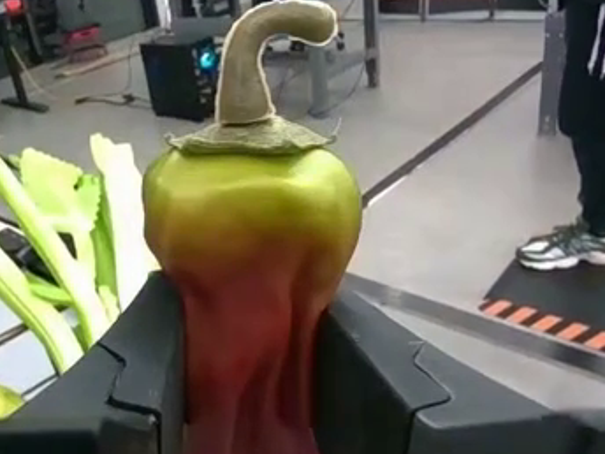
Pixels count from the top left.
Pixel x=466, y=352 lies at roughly 162 cm from the camera.
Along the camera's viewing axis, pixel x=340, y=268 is 9 cm out.
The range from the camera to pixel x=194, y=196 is 8 cm.
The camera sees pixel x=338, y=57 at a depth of 371 cm.
